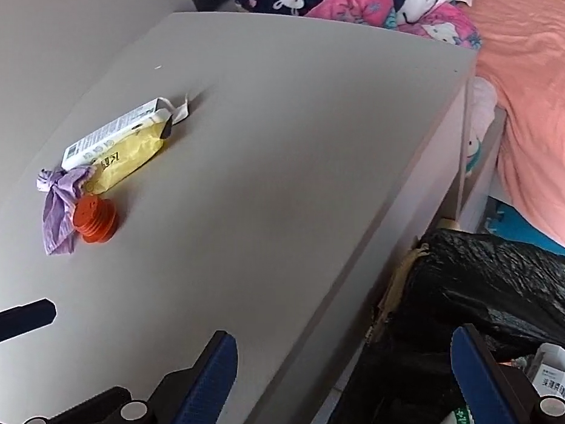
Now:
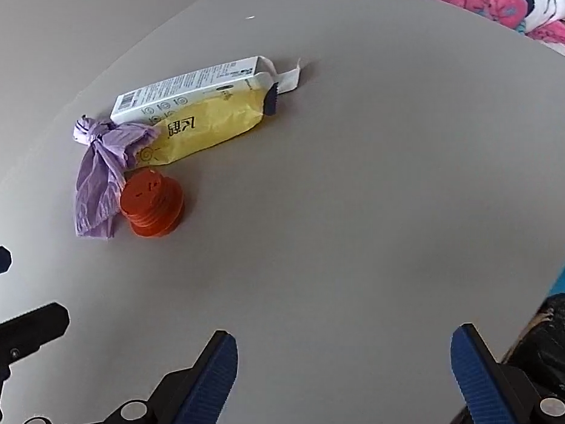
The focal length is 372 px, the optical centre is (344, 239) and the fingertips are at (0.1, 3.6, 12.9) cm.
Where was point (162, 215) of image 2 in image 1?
[101, 224]
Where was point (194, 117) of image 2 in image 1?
[117, 152]
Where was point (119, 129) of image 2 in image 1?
[68, 173]
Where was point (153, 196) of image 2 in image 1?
[93, 211]
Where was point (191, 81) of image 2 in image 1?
[114, 127]
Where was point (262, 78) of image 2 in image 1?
[162, 113]
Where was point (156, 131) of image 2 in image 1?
[93, 168]
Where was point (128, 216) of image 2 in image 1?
[79, 230]
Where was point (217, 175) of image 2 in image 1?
[138, 190]
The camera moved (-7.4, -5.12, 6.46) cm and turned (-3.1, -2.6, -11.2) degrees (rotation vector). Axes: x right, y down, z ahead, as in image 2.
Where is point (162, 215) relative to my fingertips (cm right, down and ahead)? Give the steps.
Match in image 1: (101, 224)
Lens distortion: too large to triangulate
Depth by eye ≈ 21.2 cm
Right of the camera ≈ -11.3 cm
Down from the camera ≈ -1.5 cm
Offset = (right, down, depth) − fingertips = (-11.3, -1.5, 21.2) − (0.1, 3.6, 12.9) = (-11.4, -5.1, 8.3) cm
If I closed now, would that point be between the fingertips? no
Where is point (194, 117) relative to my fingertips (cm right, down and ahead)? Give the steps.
Match in image 1: (117, 152)
Lens distortion: too large to triangulate
Depth by eye ≈ 24.0 cm
Right of the camera ≈ -10.7 cm
Down from the camera ≈ -8.7 cm
Offset = (right, down, depth) − fingertips = (-10.7, -8.7, 24.0) − (0.1, 3.6, 12.9) = (-10.8, -12.3, 11.1) cm
If I closed now, would that point be between the fingertips? no
